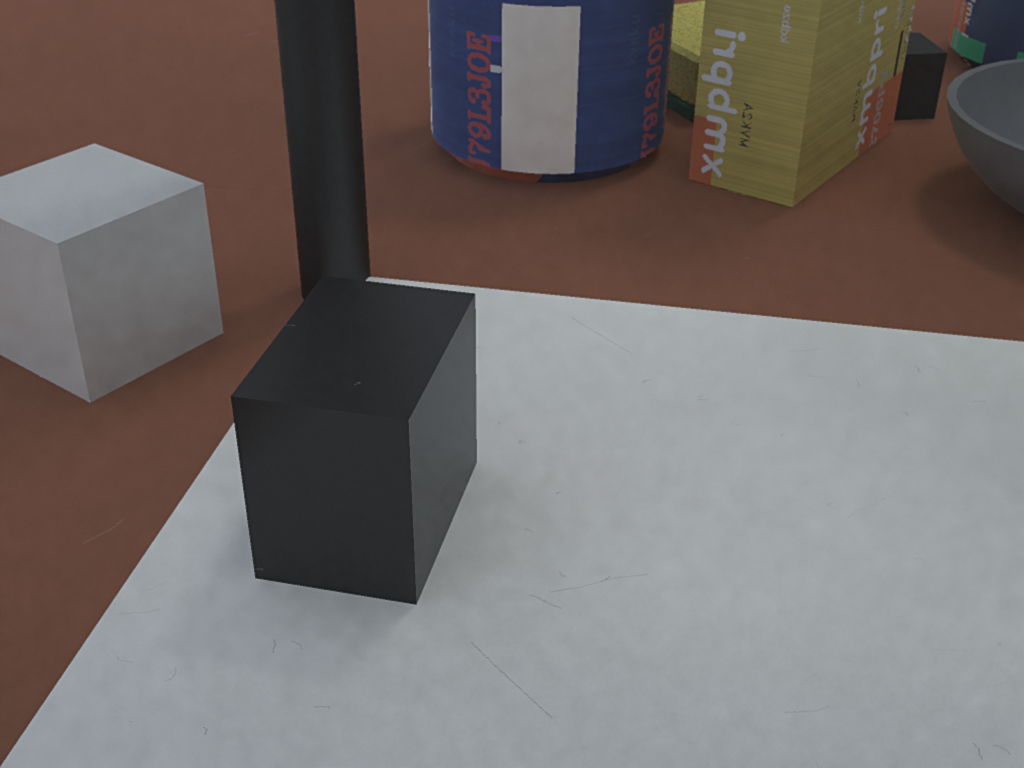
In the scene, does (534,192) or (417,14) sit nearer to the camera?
(534,192)

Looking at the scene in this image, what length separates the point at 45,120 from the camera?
0.486m

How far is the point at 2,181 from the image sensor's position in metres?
0.324

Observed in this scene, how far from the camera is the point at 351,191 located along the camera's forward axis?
34.4 cm

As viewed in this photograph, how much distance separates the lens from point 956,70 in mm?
547

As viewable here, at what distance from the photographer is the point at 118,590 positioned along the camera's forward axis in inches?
10.18

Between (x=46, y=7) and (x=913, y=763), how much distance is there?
562mm

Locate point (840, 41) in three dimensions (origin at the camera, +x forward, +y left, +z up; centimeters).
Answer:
(40.8, -10.8, 11.3)

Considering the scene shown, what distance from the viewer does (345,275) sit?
356mm

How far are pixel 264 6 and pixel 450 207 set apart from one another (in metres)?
0.260

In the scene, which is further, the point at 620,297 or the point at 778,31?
the point at 778,31

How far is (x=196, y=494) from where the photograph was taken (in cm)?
27.6

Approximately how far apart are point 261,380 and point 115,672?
0.198ft

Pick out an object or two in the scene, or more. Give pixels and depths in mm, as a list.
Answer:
- block [103,269]: 307 mm

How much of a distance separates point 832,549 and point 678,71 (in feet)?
0.908

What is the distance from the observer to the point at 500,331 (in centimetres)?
33.8

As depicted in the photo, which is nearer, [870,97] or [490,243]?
[490,243]

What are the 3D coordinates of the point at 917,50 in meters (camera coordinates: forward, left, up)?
(0.484, -0.158, 0.130)
